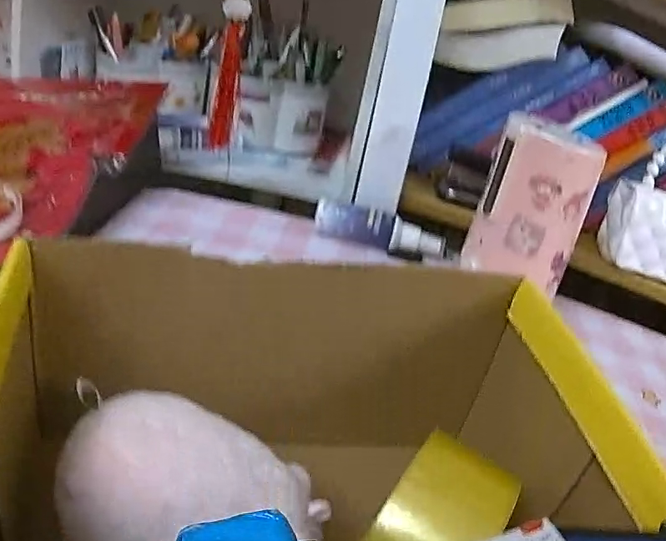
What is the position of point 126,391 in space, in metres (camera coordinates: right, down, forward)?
(-0.096, 0.055, 0.276)

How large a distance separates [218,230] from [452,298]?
0.958 ft

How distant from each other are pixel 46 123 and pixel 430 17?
34.7 cm

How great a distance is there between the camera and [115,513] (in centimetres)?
19.3

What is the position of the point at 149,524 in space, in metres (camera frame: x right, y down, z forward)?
(-0.062, 0.086, 0.193)

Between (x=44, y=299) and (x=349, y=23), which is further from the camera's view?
(x=349, y=23)

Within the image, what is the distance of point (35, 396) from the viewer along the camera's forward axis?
251 millimetres

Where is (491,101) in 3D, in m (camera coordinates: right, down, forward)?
(0.162, -0.176, 0.607)

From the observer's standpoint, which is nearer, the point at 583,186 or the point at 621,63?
the point at 583,186

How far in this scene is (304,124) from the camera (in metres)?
0.725

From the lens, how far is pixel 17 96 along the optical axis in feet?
1.835

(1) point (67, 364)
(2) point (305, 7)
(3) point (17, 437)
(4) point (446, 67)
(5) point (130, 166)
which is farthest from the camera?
(2) point (305, 7)

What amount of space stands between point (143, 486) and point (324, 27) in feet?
2.241

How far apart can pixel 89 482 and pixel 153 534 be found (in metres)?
0.030

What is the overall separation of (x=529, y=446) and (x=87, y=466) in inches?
7.77

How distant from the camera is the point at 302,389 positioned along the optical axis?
30.0 cm

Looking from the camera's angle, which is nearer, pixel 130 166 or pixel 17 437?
pixel 17 437

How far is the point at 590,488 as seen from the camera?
0.747 ft

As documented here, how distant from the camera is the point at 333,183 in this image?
2.263 feet

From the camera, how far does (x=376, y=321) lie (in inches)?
11.46

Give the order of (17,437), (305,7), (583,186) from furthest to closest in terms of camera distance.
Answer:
(305,7) > (583,186) > (17,437)

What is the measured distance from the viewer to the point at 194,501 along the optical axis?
0.201 m

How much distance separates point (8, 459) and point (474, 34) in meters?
0.519
